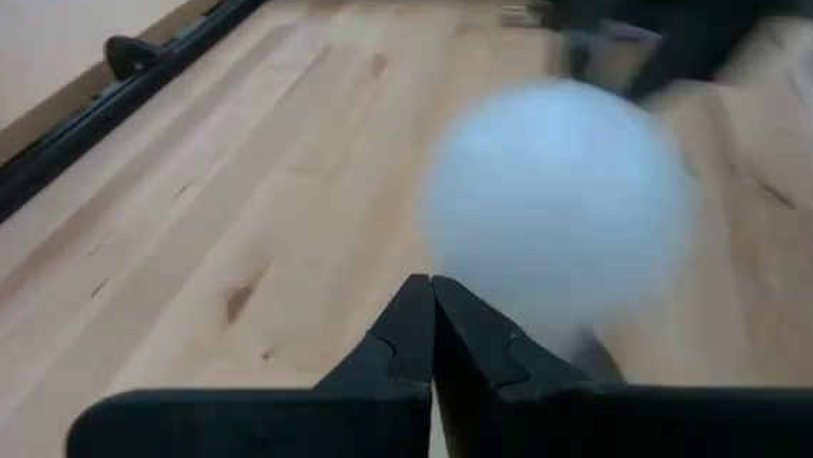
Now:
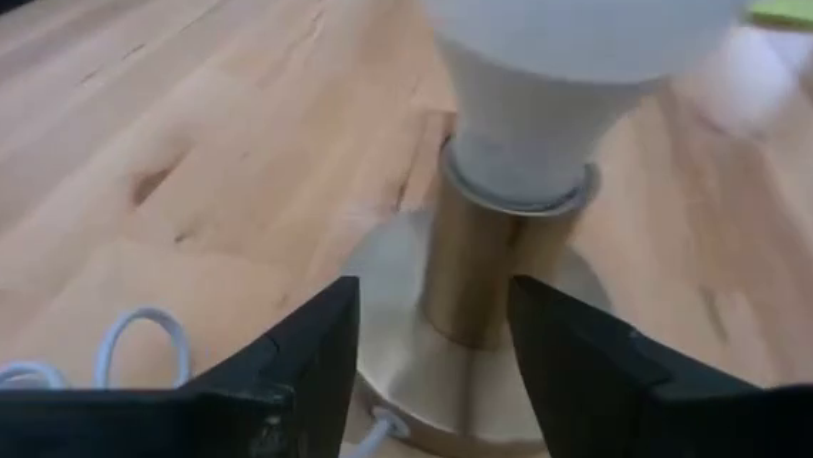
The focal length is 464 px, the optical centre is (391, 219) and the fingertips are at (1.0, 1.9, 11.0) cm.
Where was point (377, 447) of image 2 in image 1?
out of view
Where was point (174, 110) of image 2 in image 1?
[255, 220]
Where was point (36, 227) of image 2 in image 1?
[150, 353]
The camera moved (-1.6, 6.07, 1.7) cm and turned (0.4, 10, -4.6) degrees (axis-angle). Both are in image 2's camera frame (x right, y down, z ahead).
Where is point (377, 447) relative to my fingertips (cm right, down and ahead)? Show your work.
Same point in image 1: out of view, so can't triangulate
Estimated depth ≈ 15.4 cm
Right of the camera = (x - centre x) × depth / focal length = (377 - 391) × 15.4 / 464 = -0.5 cm
Down from the camera = (y - centre y) × depth / focal length = (447 - 219) × 15.4 / 464 = 7.6 cm
From the fingertips = (right, down, depth) - fingertips = (-0.5, 7.6, 15.4) - (1.0, 1.9, 11.0) = (-1.5, 5.7, 4.4) cm
Between the fingers? no
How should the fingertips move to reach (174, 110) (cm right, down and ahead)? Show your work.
Same point in image 1: (255, 220)
Lens distortion: small
Corrected for the turn = (255, 220) rotated by (-0.4, -10, 4.6) degrees = (162, 208)
Disparity in y = 208 - 110 = 98 px
Pixels from centre = 208 - 219 = -11 px
Depth = (focal length × move down - pixels from centre × move ahead) / disparity = (464 × 6.07 - (-11) × 1.7) / 98 = (2816.48 - (-18.7)) / 98 = 2835.18 / 98 = 28.9 cm
Right of the camera ≈ -13.7 cm
Down from the camera ≈ -6.9 cm
From the fingertips = (right, down, depth) - fingertips = (-13.7, -6.9, 28.9) - (1.0, 1.9, 11.0) = (-14.7, -8.8, 17.9) cm
Between the fingers? no
